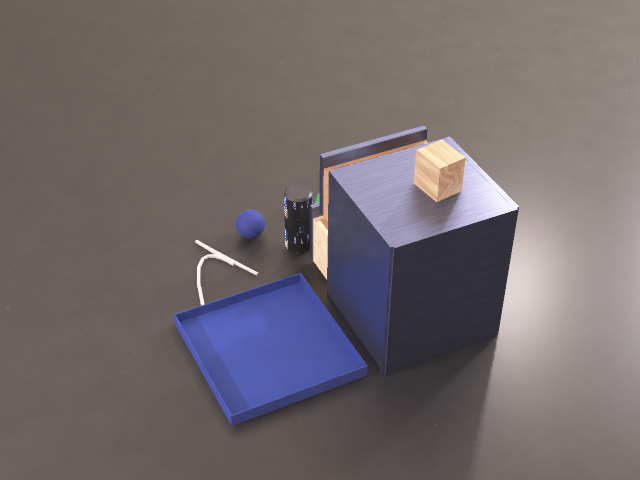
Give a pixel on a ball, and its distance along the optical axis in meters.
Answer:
[250, 224], 2.071 meters

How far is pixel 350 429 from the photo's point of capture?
174.9cm

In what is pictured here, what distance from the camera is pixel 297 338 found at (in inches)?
74.79

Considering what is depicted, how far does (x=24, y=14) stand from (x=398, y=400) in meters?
1.578

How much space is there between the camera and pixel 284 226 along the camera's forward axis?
2.139 metres

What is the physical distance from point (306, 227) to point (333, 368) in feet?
1.026

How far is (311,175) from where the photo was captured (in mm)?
2267

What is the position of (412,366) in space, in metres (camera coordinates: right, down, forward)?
(0.159, 0.218, 1.854)

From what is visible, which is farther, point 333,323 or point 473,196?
point 333,323

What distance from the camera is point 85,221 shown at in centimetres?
214.6

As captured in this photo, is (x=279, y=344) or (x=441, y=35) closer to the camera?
(x=279, y=344)

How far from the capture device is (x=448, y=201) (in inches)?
68.37

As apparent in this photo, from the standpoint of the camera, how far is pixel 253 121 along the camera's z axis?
95.18 inches

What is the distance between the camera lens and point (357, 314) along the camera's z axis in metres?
1.863

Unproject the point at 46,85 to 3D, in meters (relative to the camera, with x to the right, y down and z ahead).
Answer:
(-0.641, -0.362, 2.525)

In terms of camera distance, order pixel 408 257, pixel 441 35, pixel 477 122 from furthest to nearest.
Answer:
pixel 441 35 > pixel 477 122 > pixel 408 257

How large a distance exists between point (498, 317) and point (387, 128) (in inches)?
26.28

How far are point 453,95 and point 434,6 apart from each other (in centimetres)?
42.7
